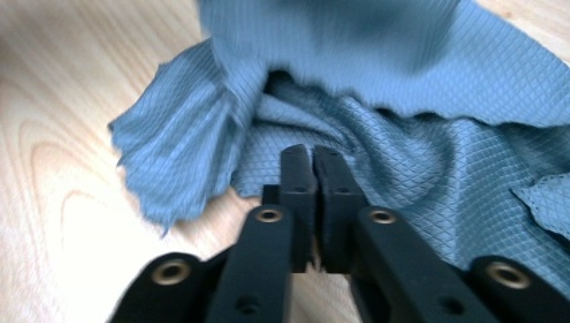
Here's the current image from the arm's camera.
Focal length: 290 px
(1) hey which is further back, pixel (x=116, y=151) or pixel (x=71, y=279)
A) pixel (x=71, y=279)
B) pixel (x=116, y=151)
Solution: B
(2) For this image, determine the depth of pixel (x=63, y=176).
A) 6.9 in
B) 4.5 in
Solution: B
(3) Let me know the depth of pixel (x=394, y=53).
A) 6.4 in
B) 4.0 in
C) 10.1 in
Solution: B
(4) In this photo, does pixel (x=421, y=123) lie less than 1.9 in from the point the shot was taken from?
A) No
B) Yes
Solution: A
(5) How much distance lies between pixel (x=116, y=151) and pixel (x=71, y=279), point to point?
A) 3.0 in
B) 1.9 in
Solution: B
(6) What is the depth value of pixel (x=114, y=253)?
A) 2.1 in
B) 7.7 in
C) 4.0 in
D) 14.8 in
Solution: C
